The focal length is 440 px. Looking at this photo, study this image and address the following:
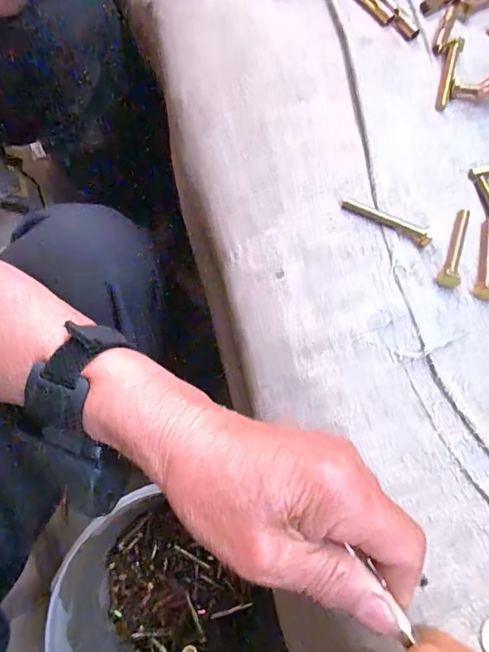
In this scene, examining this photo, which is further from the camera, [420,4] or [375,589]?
[420,4]

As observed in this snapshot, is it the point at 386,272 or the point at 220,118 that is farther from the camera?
the point at 220,118

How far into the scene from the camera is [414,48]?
368 mm

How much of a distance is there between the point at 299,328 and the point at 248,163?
12.8 centimetres

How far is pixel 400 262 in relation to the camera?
0.298m

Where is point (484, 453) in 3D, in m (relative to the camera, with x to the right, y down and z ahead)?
(0.143, 0.076, 0.261)

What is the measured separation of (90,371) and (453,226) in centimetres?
26.1

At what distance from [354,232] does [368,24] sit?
207 mm

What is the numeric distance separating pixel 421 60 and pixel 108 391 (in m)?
0.364

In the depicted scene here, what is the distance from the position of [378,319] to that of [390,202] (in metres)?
0.091

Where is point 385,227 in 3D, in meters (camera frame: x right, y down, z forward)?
(0.099, -0.069, 0.308)

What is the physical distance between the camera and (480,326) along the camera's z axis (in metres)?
0.287

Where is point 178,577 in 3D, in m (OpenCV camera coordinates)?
(-0.093, 0.356, 0.621)

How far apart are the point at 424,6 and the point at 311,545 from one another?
438mm

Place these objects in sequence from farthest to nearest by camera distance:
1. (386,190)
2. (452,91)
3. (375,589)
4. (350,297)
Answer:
1. (452,91)
2. (386,190)
3. (350,297)
4. (375,589)

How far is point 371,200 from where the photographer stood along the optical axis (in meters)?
0.313

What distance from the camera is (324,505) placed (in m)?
0.174

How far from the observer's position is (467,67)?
1.198 ft

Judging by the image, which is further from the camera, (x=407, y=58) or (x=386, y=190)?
(x=407, y=58)

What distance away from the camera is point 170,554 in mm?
623

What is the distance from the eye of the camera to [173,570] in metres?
0.623

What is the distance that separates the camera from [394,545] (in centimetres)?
17.7

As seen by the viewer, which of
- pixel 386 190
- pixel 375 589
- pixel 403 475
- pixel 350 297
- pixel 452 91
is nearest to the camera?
pixel 375 589
